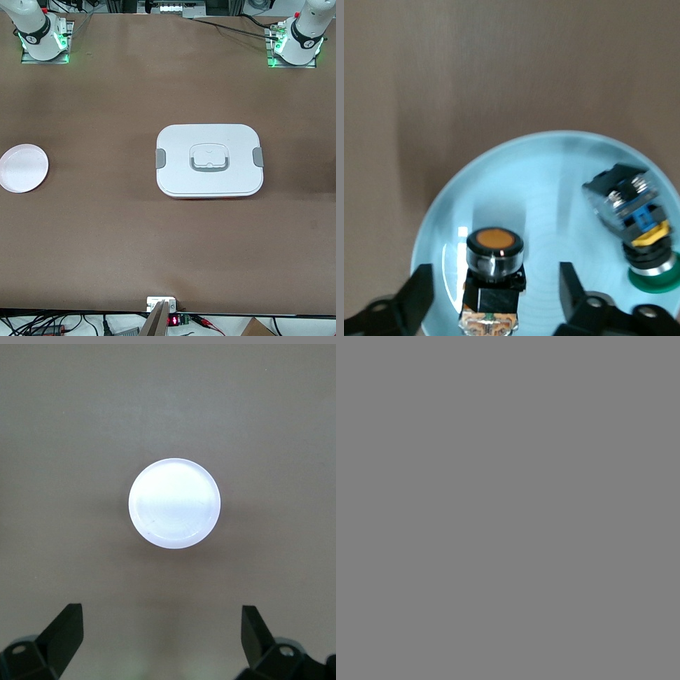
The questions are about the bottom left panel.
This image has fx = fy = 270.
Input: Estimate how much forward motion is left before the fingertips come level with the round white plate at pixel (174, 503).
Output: 40.2 centimeters
